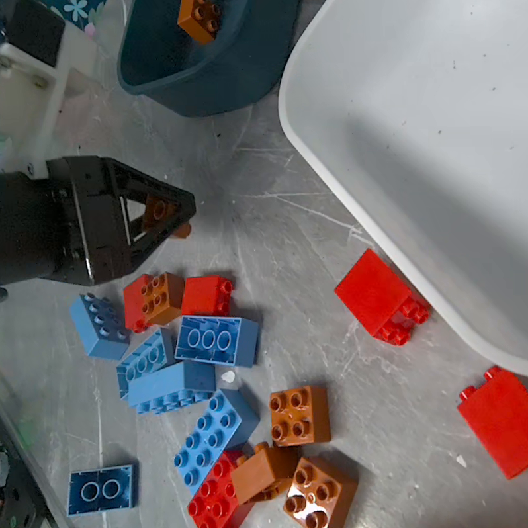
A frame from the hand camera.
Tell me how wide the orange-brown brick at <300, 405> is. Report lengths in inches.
1.4 inches
